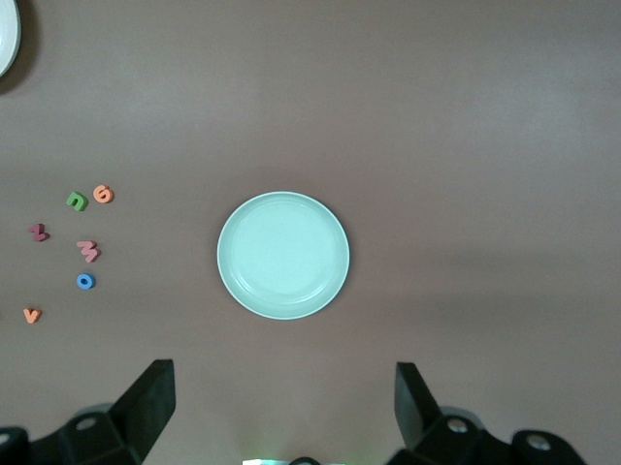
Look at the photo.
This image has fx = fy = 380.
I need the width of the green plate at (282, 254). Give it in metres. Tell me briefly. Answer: The width of the green plate at (282, 254) is 0.201 meters.
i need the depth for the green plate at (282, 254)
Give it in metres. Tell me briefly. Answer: In this image, the depth of the green plate at (282, 254) is roughly 0.582 meters.
